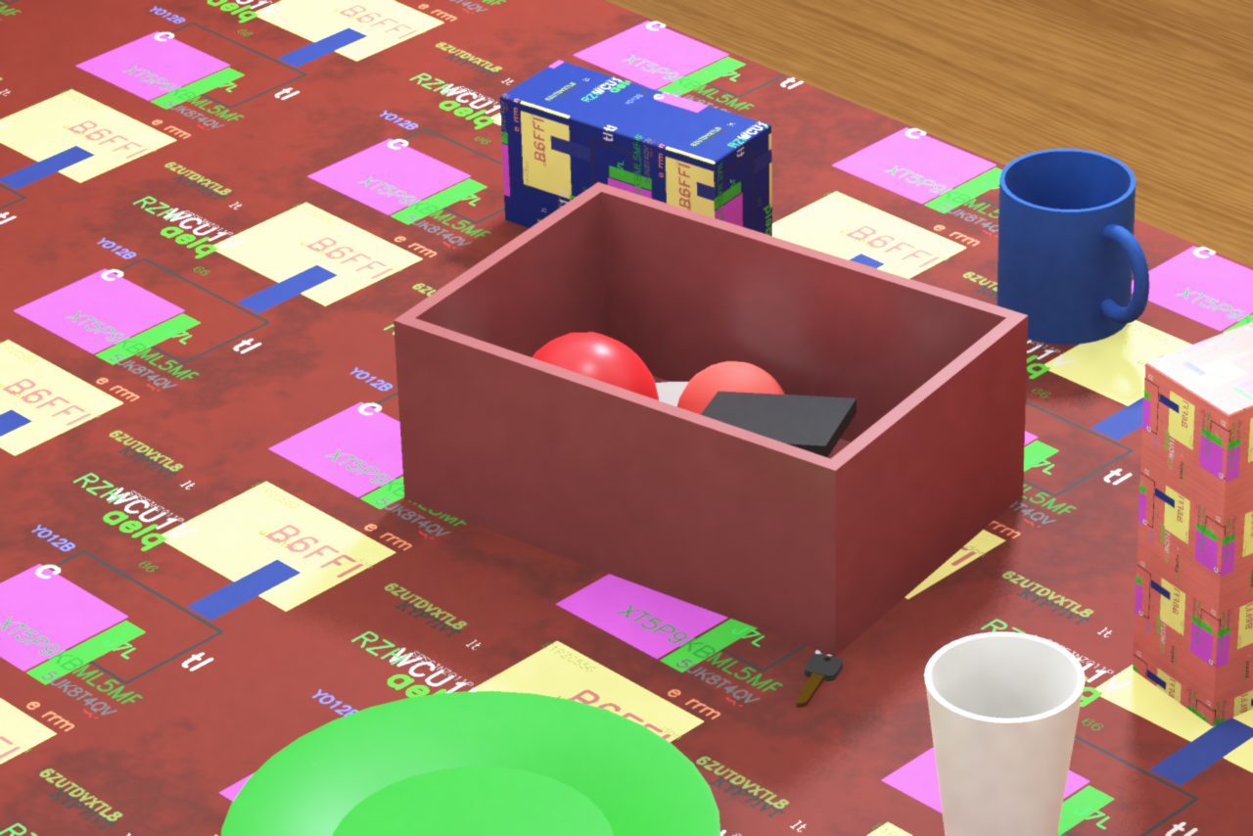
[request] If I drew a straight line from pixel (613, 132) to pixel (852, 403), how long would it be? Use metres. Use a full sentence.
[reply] The direct distance between pixel (613, 132) and pixel (852, 403) works out to 0.35 m.
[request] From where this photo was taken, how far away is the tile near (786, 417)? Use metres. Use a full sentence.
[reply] Relative to the camera, the tile near (786, 417) sits at a depth of 2.43 m.
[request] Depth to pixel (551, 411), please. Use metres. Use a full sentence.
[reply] The estimated depth of pixel (551, 411) from the camera is 2.42 m.
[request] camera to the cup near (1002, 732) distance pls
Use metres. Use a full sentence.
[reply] The photo places the cup near (1002, 732) at a depth of 2.14 m.
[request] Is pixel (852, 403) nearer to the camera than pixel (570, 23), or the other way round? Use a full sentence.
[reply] Out of pixel (570, 23) and pixel (852, 403), closest to the camera is pixel (852, 403).
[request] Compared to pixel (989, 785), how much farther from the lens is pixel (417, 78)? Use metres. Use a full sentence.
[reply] The depth gap between pixel (989, 785) and the farther pixel (417, 78) is 0.84 m.
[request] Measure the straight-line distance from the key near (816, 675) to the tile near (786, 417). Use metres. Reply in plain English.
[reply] Straight-line distance, the key near (816, 675) to the tile near (786, 417): 0.16 m.
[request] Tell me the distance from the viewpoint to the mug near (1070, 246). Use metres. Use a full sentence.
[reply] From the lens, the mug near (1070, 246) is about 2.62 m away.
